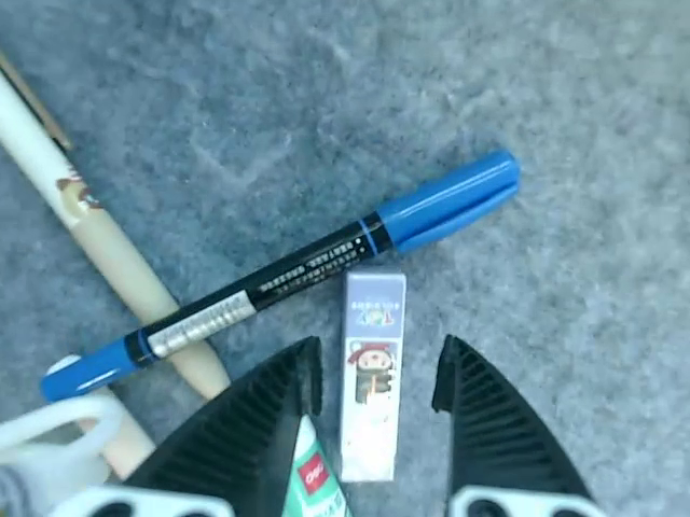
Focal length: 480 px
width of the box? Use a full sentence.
The physical width of the box comes out to 0.016m.

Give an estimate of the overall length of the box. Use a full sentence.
Physically, the box is about 0.061m in length.

